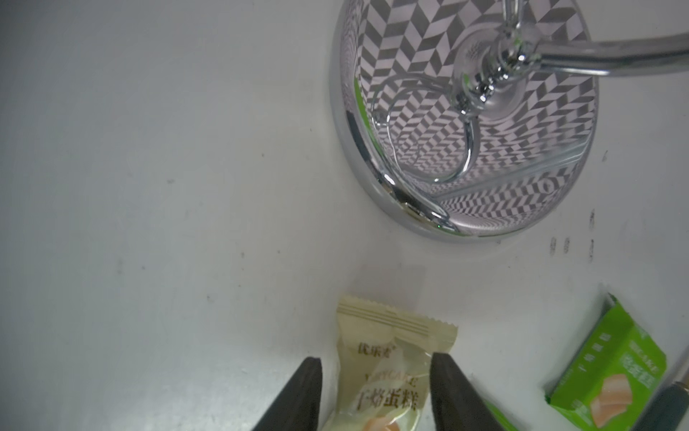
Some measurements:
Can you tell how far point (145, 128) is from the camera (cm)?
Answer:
about 10.8 centimetres
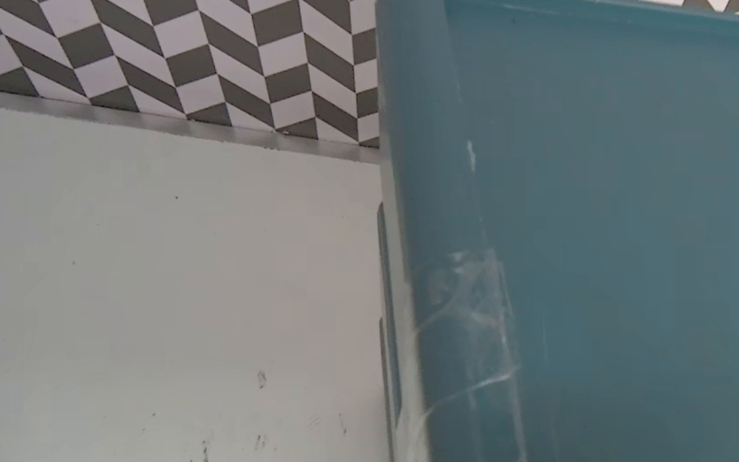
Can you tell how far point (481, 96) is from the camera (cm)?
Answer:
about 13.3 centimetres
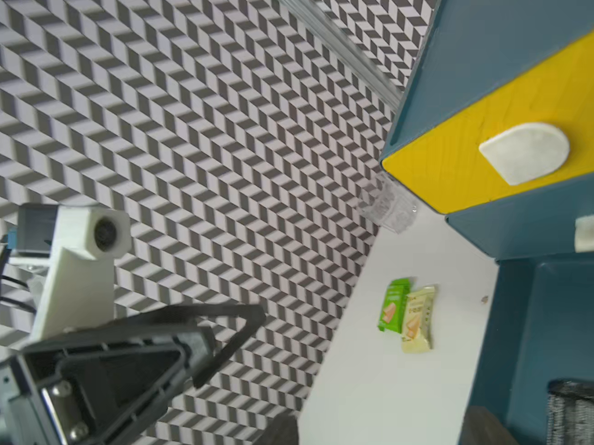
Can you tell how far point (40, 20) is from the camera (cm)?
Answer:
about 52.0 centimetres
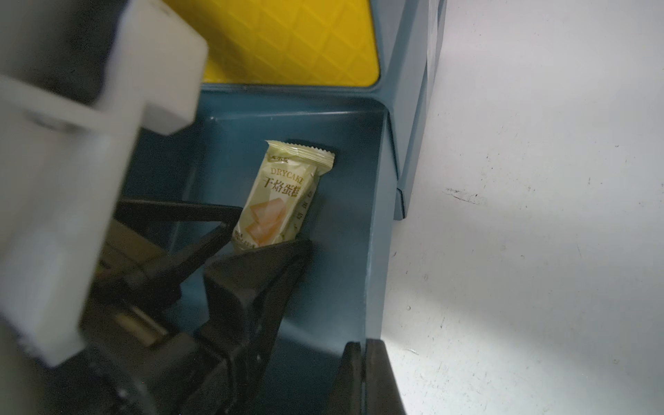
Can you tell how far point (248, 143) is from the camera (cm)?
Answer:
about 20.8 centimetres
